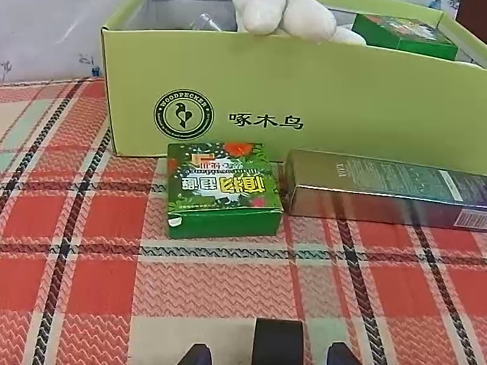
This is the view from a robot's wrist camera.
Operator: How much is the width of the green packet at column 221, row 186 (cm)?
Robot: Roughly 5.8 cm
